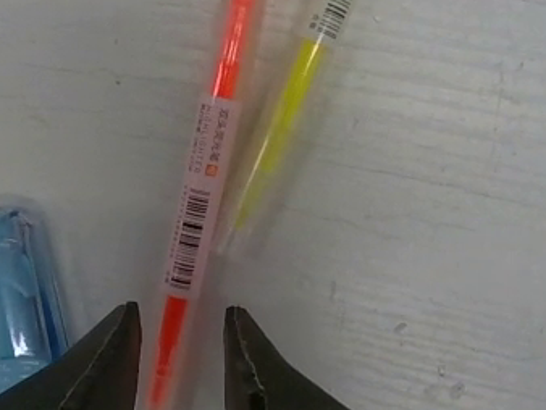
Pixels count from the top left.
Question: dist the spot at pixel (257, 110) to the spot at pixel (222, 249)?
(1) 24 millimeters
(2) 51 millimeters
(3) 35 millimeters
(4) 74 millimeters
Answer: 3

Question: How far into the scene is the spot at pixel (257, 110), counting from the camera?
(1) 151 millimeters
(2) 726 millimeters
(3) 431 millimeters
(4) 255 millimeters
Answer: 1

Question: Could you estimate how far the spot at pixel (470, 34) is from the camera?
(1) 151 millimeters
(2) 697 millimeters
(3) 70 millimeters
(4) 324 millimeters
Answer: 1

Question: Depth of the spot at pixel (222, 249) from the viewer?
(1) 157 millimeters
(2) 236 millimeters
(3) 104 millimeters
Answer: 1

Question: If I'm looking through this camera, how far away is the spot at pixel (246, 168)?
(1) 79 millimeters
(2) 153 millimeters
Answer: 2

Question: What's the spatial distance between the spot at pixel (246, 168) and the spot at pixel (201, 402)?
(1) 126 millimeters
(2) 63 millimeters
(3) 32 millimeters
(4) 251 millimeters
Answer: 2

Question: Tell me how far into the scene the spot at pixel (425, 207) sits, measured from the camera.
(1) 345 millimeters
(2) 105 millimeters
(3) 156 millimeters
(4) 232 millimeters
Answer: 3

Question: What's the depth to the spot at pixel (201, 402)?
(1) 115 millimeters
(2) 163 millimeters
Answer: 2

